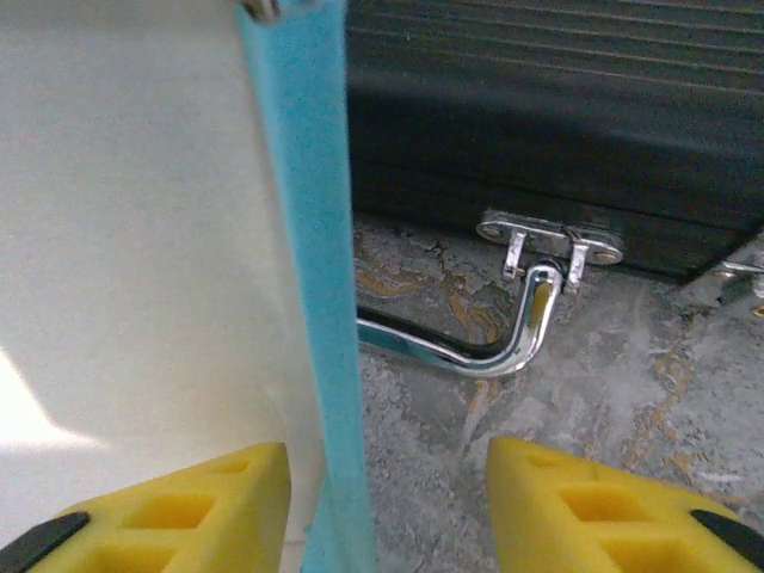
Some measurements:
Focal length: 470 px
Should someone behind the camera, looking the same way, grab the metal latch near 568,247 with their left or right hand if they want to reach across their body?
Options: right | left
left
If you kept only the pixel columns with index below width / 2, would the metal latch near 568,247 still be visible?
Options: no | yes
no
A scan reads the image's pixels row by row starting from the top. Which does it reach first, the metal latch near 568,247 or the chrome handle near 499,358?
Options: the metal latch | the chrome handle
the metal latch
